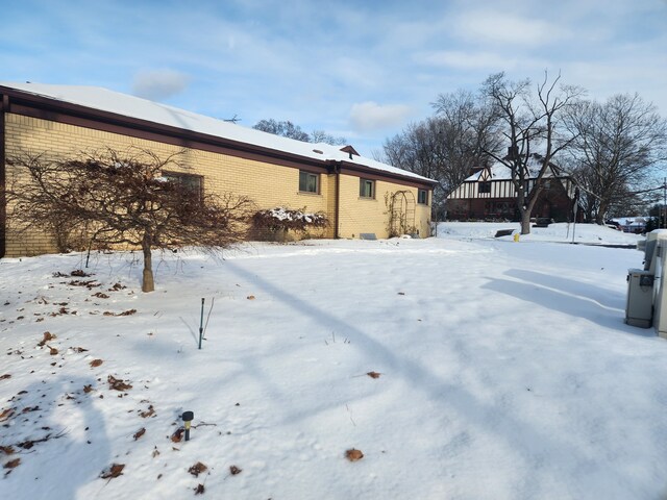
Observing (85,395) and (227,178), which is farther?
(227,178)

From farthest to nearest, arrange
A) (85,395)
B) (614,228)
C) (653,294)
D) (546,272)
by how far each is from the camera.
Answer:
(614,228) > (546,272) > (653,294) > (85,395)

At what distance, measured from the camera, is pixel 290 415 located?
8.55 feet

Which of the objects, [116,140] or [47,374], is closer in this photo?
[47,374]

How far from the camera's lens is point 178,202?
4.99 m

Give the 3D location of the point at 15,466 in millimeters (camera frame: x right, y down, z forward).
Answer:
(-1710, 1161, 2072)

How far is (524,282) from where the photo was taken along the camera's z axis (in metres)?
6.80

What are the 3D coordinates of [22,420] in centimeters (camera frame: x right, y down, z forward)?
(-200, 109, 248)

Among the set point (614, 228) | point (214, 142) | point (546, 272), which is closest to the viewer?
point (546, 272)

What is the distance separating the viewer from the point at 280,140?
1797cm

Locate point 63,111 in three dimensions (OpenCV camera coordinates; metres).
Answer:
(-6.70, -3.42, 9.56)

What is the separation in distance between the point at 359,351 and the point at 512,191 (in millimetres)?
45923

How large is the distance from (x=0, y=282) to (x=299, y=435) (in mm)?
6118

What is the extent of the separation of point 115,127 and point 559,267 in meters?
12.0

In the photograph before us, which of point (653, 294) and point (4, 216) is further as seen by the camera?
point (4, 216)

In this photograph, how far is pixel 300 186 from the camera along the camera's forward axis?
16.3 meters

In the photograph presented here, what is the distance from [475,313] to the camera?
16.0 ft

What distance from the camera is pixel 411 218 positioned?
21.6m

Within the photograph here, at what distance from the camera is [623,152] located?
3494 cm

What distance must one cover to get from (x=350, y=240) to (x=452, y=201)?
32619 millimetres

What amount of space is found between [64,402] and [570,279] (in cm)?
780

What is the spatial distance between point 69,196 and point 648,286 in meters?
6.75

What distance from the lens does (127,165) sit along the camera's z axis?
5027mm
